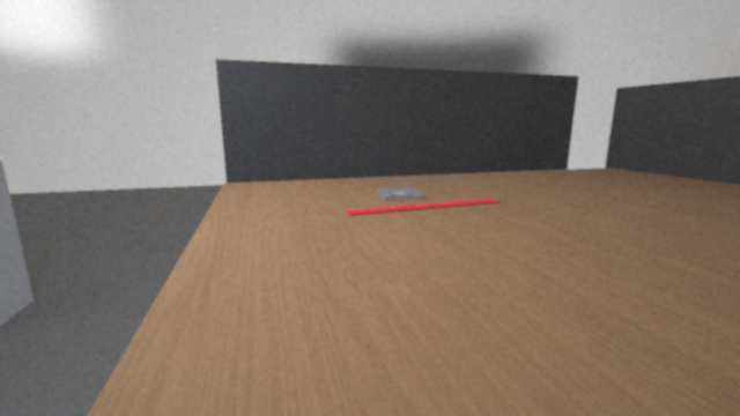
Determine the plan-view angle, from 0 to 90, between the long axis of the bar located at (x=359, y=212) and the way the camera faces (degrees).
70°
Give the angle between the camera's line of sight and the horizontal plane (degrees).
13°
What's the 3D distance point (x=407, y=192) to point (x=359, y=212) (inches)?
6 inches
